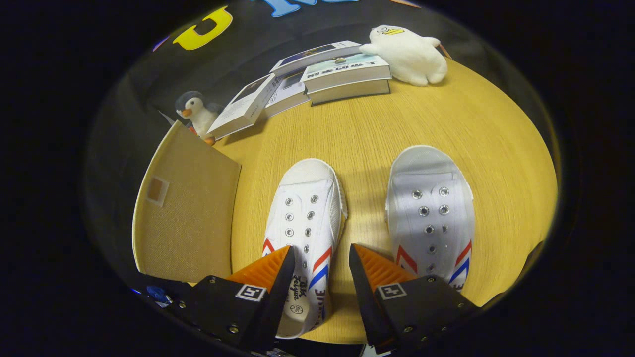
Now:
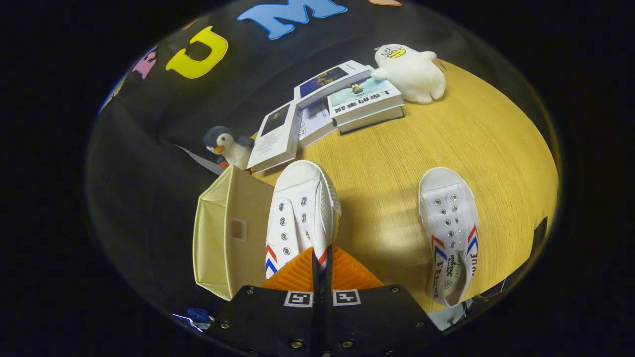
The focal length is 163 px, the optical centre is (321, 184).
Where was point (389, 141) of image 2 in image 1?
[364, 114]
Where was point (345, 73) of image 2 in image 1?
[334, 47]
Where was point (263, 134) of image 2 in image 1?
[234, 101]
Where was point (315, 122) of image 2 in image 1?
[288, 91]
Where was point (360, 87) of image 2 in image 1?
[345, 59]
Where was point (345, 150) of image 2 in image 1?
[309, 121]
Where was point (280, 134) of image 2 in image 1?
[246, 100]
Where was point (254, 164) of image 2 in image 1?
[213, 129]
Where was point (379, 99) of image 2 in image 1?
[360, 67]
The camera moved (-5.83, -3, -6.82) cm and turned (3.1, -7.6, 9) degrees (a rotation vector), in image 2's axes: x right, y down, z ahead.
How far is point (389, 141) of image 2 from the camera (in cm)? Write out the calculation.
Same point in image 1: (364, 114)
Lens distortion: too large to triangulate
Estimated depth ≈ 31.1 cm
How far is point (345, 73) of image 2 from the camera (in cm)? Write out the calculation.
Same point in image 1: (334, 47)
Lens distortion: too large to triangulate
Estimated depth ≈ 34.6 cm
